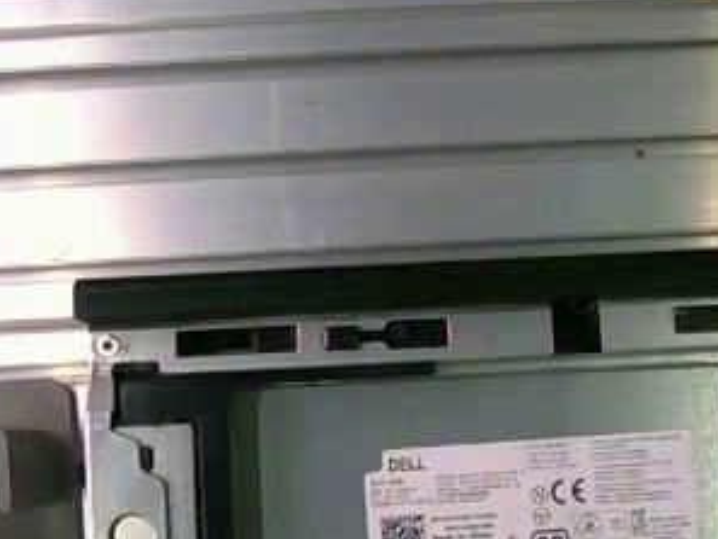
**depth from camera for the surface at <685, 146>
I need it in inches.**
15.4 in

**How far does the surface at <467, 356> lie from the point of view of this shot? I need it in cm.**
21.2 cm

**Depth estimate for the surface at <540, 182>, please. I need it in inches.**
15.4 in

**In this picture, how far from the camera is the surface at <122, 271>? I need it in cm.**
38.9 cm

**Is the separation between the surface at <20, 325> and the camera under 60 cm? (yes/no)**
yes

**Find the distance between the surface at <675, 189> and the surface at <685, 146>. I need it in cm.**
1.8 cm

